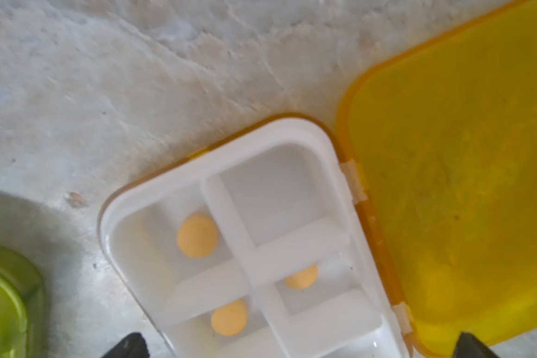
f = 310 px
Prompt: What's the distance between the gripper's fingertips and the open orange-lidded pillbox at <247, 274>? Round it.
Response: 1 in

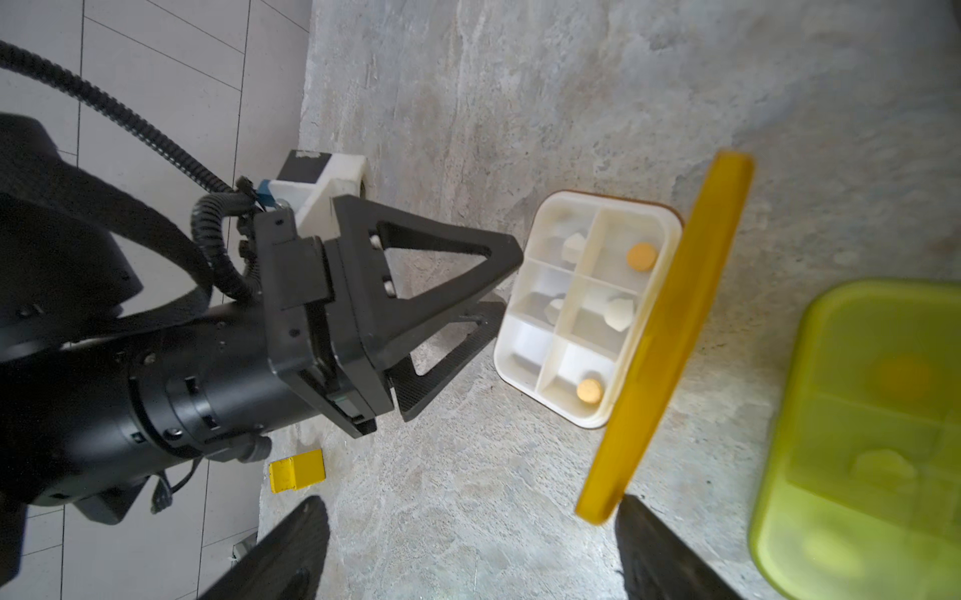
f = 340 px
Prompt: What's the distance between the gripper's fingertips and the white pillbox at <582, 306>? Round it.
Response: 4 in

